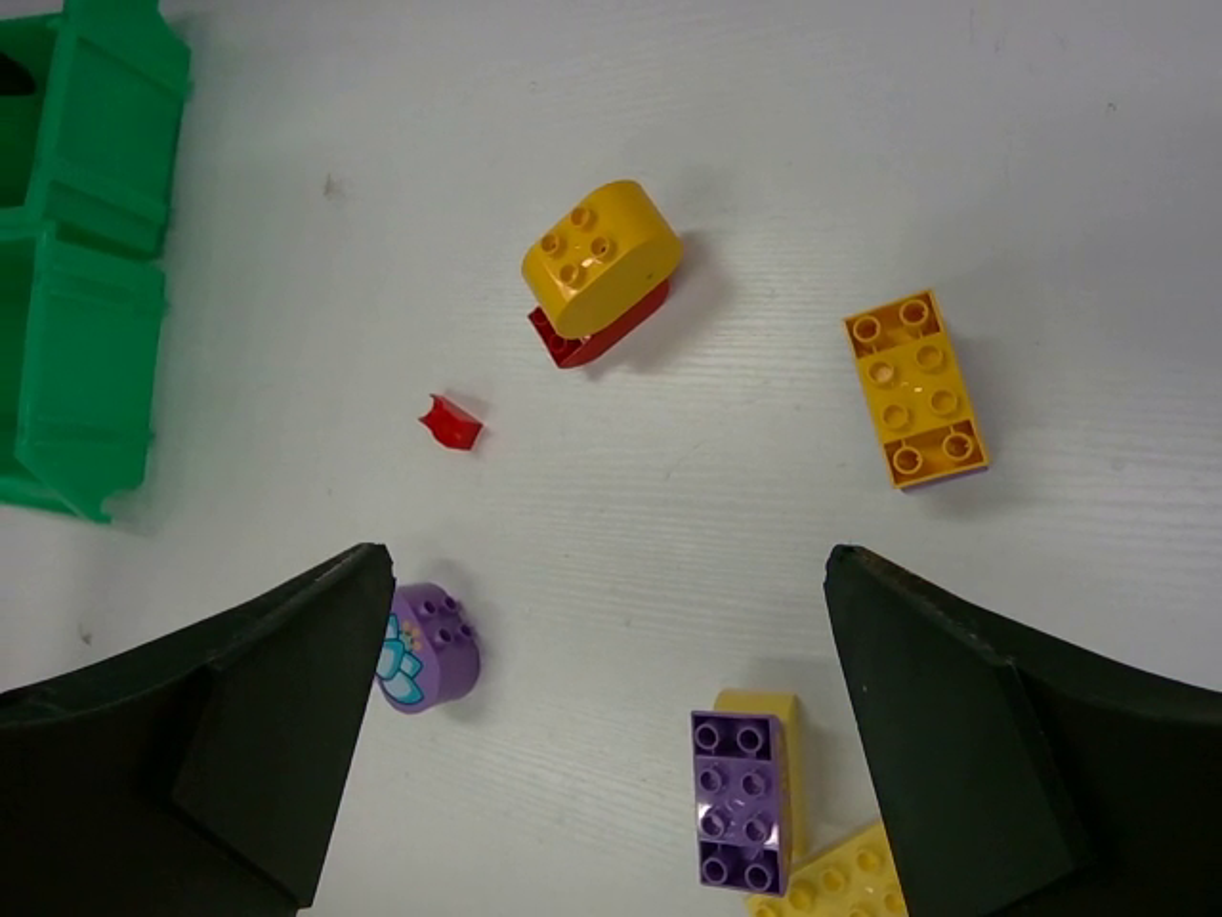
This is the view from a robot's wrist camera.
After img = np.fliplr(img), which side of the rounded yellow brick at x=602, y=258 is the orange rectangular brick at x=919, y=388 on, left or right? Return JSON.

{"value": "left"}

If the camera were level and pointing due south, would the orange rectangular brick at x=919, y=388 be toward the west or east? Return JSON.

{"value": "west"}

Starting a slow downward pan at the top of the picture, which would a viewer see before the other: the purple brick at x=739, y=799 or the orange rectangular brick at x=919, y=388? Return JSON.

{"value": "the orange rectangular brick"}

